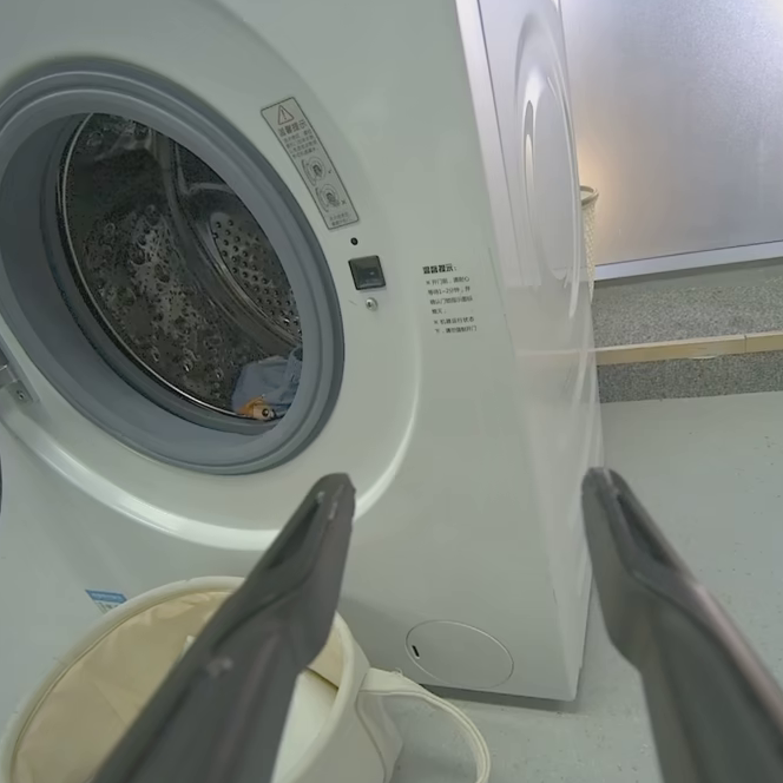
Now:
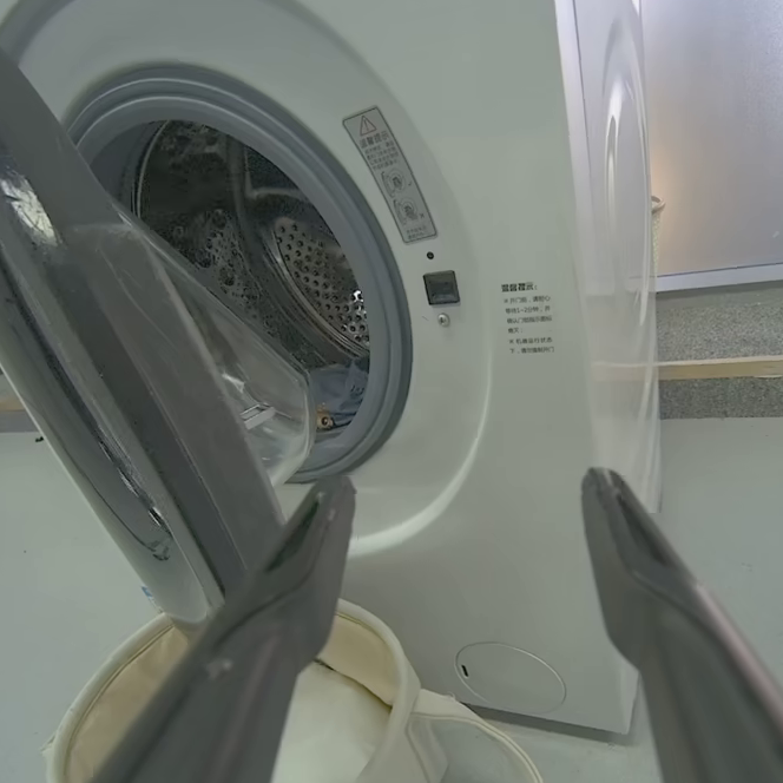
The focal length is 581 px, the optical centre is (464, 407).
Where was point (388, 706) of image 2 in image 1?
[334, 685]
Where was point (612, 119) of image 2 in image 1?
[528, 108]
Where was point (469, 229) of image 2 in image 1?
[389, 214]
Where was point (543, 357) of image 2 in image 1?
[466, 337]
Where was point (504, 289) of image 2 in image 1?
[425, 271]
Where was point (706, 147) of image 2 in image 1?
[638, 139]
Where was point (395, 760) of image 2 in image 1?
[342, 735]
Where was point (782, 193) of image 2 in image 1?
[711, 182]
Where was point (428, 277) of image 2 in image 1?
[353, 263]
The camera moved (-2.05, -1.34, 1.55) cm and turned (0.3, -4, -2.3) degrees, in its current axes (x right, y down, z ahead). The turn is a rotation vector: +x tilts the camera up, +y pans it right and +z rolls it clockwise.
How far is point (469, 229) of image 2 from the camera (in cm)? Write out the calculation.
Same point in image 1: (389, 214)
Lens distortion: small
Without the rotation = (389, 214) rotated by (-0.3, 4, 2.3) degrees = (438, 217)
Shift in x = 438 - 469 = -31 px
Pixels from centre = 438 - 464 = -26 px
Depth = (focal length × move right - pixels from centre × move ahead) / shift = (581 × (-2.05) - (-26) × 1.55) / (-31) = (-1191.05 - (-40.3)) / (-31) = -1150.75 / (-31) = 37.1 cm
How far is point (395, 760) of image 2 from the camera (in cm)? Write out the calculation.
Same point in image 1: (342, 735)
Lens distortion: small
Without the rotation = (342, 735) rotated by (-0.3, 4, 2.3) degrees = (371, 730)
Shift in y = 730 - 760 = -30 px
Pixels from centre = 730 - 407 = 323 px
Depth = (focal length × move down - pixels from centre × move ahead) / shift = (581 × (-1.34) - 323 × 1.55) / (-30) = (-778.54 - 500.65) / (-30) = -1279.19 / (-30) = 42.6 cm
